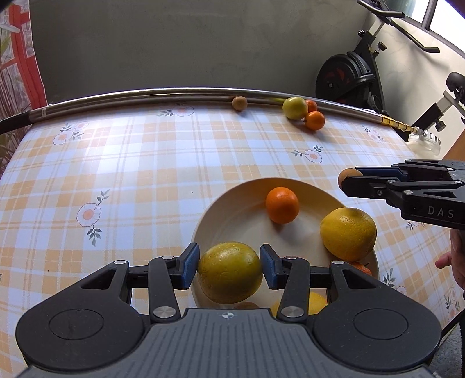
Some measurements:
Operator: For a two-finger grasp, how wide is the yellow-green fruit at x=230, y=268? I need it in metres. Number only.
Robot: 0.038
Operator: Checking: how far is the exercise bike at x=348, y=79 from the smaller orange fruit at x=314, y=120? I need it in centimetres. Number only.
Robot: 98.3
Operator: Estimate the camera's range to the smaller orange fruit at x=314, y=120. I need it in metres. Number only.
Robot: 0.348
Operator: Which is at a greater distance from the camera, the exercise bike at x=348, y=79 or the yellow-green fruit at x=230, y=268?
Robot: exercise bike
